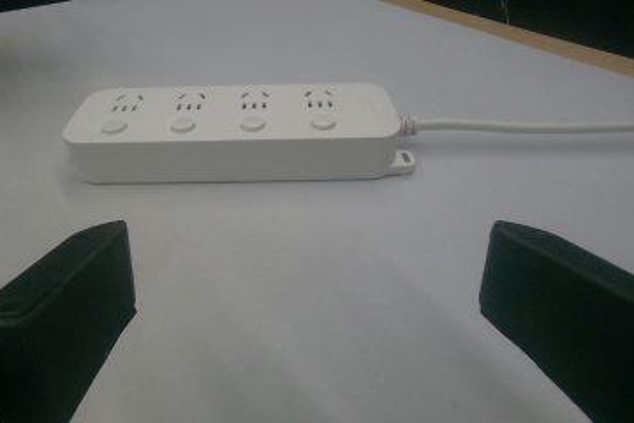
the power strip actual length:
7.7 inches
